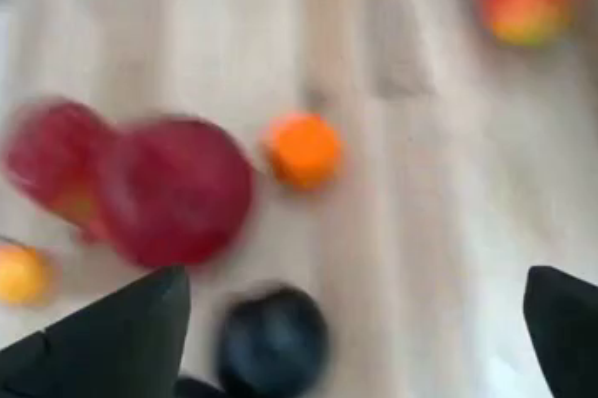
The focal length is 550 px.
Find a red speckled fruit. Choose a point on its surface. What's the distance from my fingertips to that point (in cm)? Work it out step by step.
Where the fingertips would meet: at (362, 289), depth ~ 10.9 cm
Red speckled fruit: at (177, 173), depth ~ 24.3 cm
Forward = object depth - fingertip depth = 24.3 - 10.9 = 13.4 cm
Right of the fingertips ~ -6.8 cm
Down from the fingertips ~ -2.8 cm
Distance = sqrt(forward**2 + right**2 + down**2) = sqrt(13.4**2 + (-6.8)**2 + (-2.8)**2) = 15.3 cm
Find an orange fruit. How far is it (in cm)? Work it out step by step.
Pixel: (304, 141)
Edge pixels: (266, 151), (341, 151)
Apparent span = 341 - 266 = 75 px
Physical span ~ 4.0 cm
Distance from the camera = focal length * physical span / apparent span = 550 * 4.0 / 75 = 29.3 cm
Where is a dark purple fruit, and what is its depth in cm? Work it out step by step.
Pixel: (275, 332)
Edge pixels: (220, 373), (325, 323)
Apparent span = sqrt((325 - 220)**2 + (373 - 323)**2) = 116 px
Physical span ~ 5.1 cm
Distance from the camera = focal length * physical span / apparent span = 550 * 5.1 / 116 = 24.2 cm
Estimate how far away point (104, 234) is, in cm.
26.2
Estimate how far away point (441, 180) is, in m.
0.315
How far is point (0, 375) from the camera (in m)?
0.063
